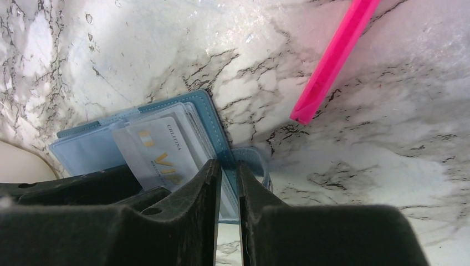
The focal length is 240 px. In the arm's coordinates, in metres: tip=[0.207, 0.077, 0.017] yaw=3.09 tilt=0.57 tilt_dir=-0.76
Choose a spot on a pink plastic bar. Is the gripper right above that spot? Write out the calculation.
Pink plastic bar: pixel (358, 16)
Where the gripper would land: (229, 162)
Offset right in the image ≈ 0.056 m
Offset up in the image ≈ 0.085 m
Image right, in the arm's axes = (cos(yaw), sin(yaw)) = (cos(3.09), sin(3.09)) = (-0.999, 0.052)
Image up, in the arm's axes = (-sin(yaw), cos(yaw)) = (-0.052, -0.999)
Move = offset right · image right + offset up · image up = 0.056 · (-0.999, 0.052) + 0.085 · (-0.052, -0.999) = (-0.060, -0.082) m
New position = tip + move = (0.207, 0.077) + (-0.060, -0.082) = (0.147, -0.005) m
Length of the move = √((-0.060)² + (-0.082)²) = 0.102 m
Lined up (within 0.02 m)? 0.102 ≥ 0.02, so no
